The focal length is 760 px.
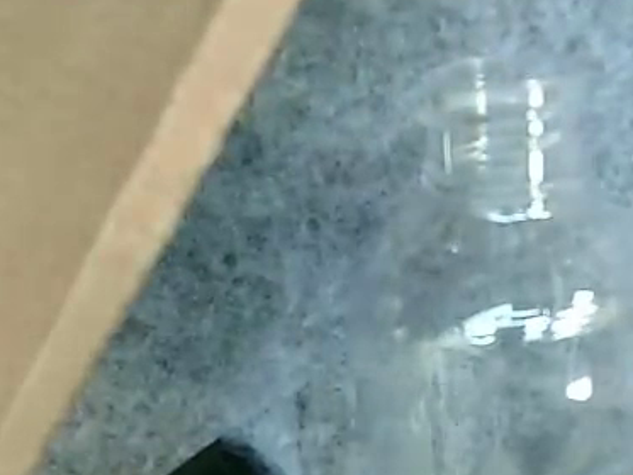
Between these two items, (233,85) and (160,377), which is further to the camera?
(160,377)

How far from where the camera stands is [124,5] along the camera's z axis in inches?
4.14

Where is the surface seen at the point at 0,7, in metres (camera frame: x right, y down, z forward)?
(-0.042, -0.030, 0.107)

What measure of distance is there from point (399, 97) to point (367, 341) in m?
0.039

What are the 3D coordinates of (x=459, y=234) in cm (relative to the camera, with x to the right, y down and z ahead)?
(2.1, 0.0, 11.4)

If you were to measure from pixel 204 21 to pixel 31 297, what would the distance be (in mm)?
52

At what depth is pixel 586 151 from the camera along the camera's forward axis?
10.9cm

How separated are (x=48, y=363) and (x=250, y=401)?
53 millimetres

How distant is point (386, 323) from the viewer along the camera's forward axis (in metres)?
0.121

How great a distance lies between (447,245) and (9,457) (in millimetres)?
66

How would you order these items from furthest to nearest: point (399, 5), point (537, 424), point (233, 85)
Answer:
point (537, 424), point (399, 5), point (233, 85)

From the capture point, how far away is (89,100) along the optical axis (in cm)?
11.0

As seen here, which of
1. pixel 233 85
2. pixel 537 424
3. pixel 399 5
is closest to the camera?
pixel 233 85

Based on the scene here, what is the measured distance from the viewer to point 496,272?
0.115 meters

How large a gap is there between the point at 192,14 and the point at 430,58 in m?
0.032

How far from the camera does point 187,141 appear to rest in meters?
0.071

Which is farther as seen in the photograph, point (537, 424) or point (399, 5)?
point (537, 424)

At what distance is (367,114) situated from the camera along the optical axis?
11.0 cm

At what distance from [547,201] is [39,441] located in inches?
2.93

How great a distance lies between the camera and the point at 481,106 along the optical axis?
10.8 centimetres

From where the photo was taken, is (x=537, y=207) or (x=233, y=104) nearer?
(x=233, y=104)

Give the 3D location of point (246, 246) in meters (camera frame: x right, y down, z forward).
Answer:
(-0.011, 0.001, 0.119)

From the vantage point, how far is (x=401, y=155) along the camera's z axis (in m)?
0.111
